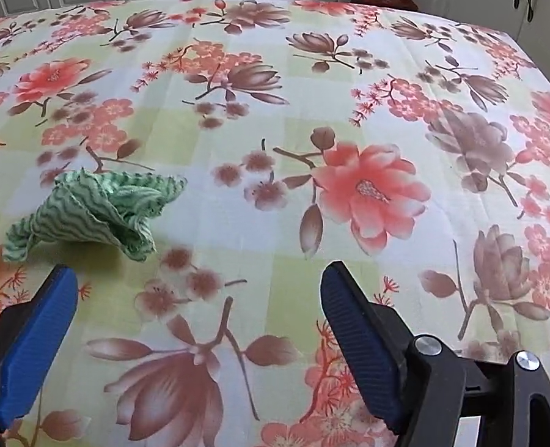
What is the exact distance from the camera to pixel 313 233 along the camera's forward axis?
0.685ft

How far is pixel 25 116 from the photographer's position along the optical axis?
252 millimetres

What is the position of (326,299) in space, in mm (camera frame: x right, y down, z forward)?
(17, 24, 120)

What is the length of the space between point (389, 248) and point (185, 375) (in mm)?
126

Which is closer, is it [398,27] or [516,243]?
[516,243]

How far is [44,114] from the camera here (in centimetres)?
25.5

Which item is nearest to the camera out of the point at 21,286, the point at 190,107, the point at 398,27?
the point at 21,286

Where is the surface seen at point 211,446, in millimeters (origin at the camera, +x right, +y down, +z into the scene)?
(-22, 97, 141)

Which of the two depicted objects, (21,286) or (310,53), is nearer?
(21,286)

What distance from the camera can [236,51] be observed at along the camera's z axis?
321mm

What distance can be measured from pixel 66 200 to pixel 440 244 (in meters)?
0.21

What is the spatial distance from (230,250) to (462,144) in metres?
0.20

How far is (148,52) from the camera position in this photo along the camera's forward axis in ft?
1.03

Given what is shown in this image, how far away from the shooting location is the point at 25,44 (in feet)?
1.09

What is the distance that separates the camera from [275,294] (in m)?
0.19

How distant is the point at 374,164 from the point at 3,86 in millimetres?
345

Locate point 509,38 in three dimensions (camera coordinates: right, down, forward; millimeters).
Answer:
(353, -240, 417)

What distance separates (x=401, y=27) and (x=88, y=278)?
41.3cm

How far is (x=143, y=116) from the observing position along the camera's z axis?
25.7 cm

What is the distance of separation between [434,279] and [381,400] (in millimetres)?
134

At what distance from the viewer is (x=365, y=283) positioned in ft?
0.63

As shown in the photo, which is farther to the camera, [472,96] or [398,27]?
[398,27]

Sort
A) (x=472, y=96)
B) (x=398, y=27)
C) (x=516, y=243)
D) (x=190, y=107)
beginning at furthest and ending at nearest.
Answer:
(x=398, y=27) > (x=472, y=96) > (x=190, y=107) > (x=516, y=243)
